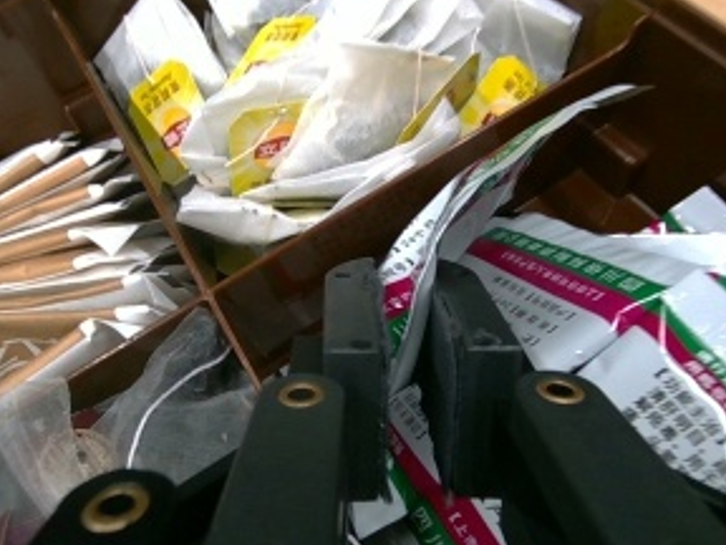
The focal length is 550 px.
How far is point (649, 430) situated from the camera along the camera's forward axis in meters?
0.095

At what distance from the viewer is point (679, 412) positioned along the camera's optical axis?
9.5 centimetres

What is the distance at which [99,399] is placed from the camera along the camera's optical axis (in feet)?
0.379

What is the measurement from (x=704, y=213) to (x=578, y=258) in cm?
4.3

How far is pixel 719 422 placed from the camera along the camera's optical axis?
0.093 meters

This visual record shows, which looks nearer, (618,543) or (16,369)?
(618,543)

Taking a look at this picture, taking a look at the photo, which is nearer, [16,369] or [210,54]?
[16,369]

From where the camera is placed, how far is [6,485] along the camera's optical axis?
0.100 metres

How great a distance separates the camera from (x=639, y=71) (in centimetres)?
14.3

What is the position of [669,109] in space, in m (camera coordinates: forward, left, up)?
(0.141, -0.079, 0.042)

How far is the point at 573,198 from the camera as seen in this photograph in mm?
172

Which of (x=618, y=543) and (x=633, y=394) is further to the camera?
(x=633, y=394)

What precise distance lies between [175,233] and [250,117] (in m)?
0.037

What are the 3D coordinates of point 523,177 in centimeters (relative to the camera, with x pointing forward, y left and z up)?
(16.2, -4.7, 2.8)

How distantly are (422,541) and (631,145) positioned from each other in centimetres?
12.2

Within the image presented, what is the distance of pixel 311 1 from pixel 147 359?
0.116 m

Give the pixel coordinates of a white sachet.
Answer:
(414,258)

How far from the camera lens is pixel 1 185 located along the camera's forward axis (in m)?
0.159
